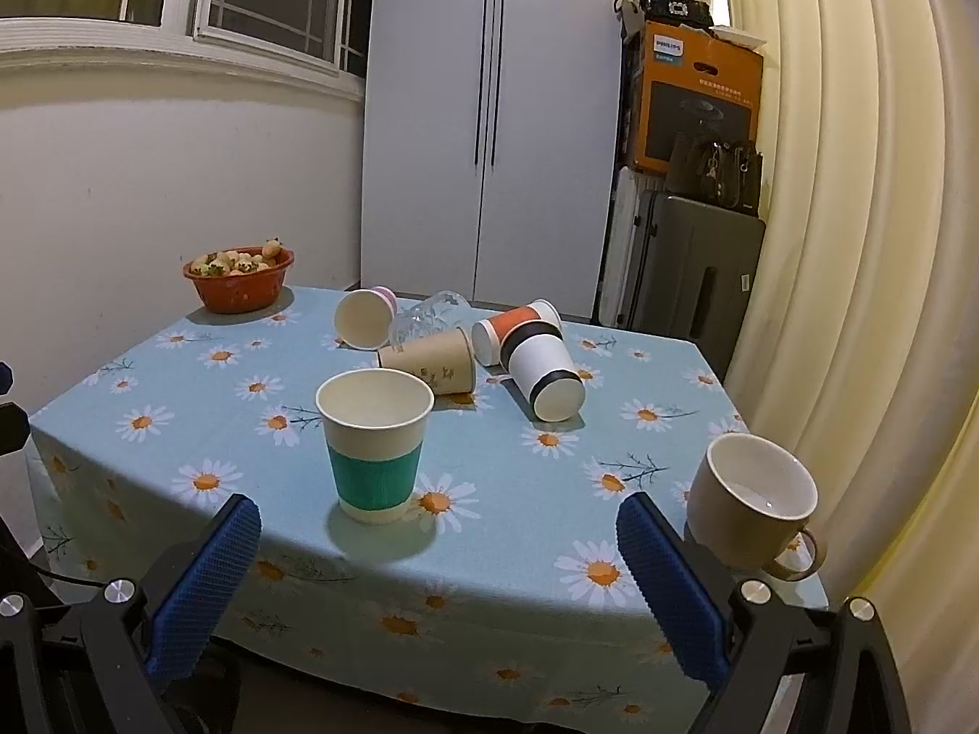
Would the brown paper cup located at x=442, y=358 need a longer hook than the beige mug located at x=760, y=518 to pull it in to the camera?
A. yes B. no
Answer: A. yes
Would an on-camera flash light the beige mug more strongly than the brown paper cup located at x=442, y=358?
A. yes B. no
Answer: A. yes
To avoid crossing, the arm entering from the image's left edge should take which object, the brown paper cup located at x=442, y=358 or the beige mug?
A. the beige mug B. the brown paper cup
Answer: B. the brown paper cup
If the centre marker had to be moved to sit on the beige mug, should the marker go left or right?
A. right B. left
Answer: A. right
Turn the image a quarter turn anticlockwise: which of the beige mug or the brown paper cup located at x=442, y=358 is then nearer the left-hand edge?
A. the beige mug B. the brown paper cup
Answer: B. the brown paper cup
